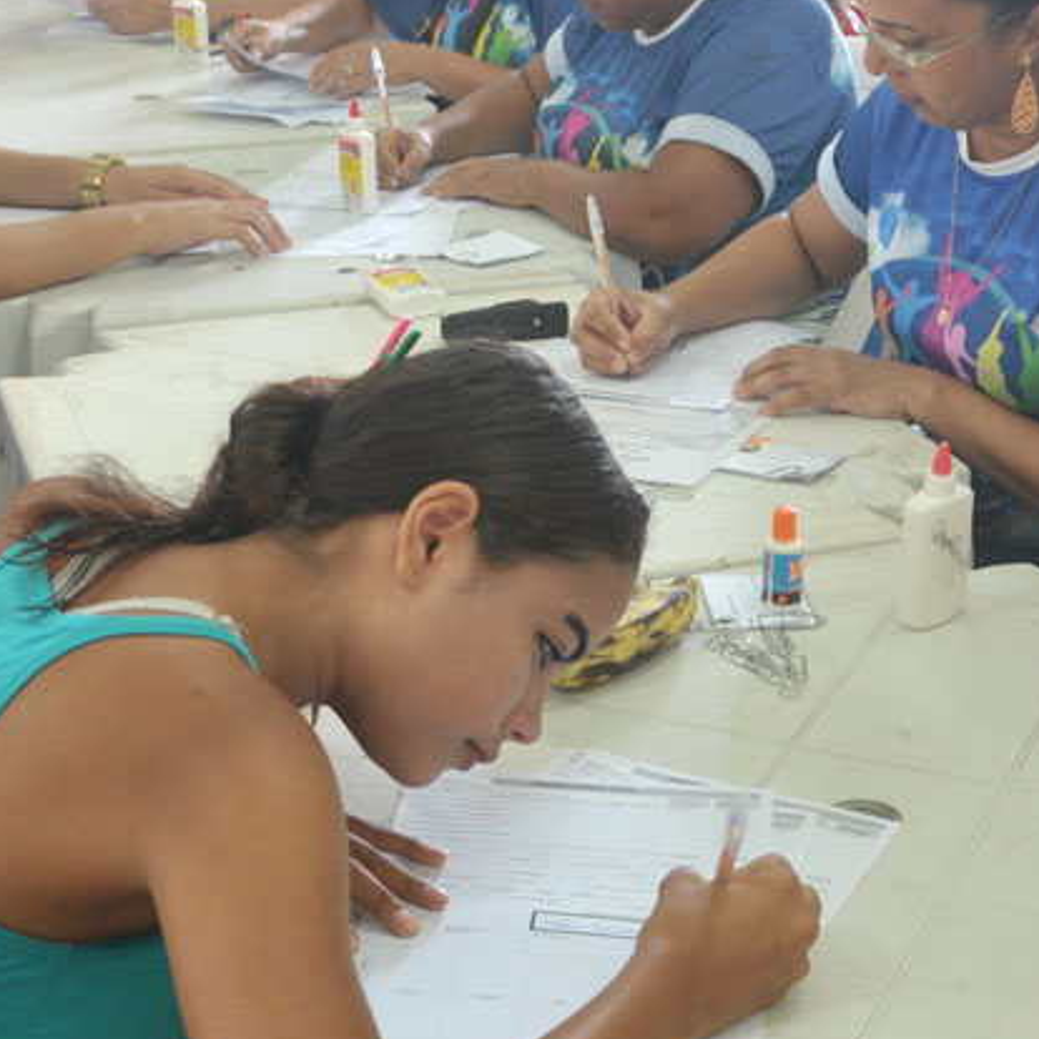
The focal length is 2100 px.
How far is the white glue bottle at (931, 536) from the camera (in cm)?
169.2
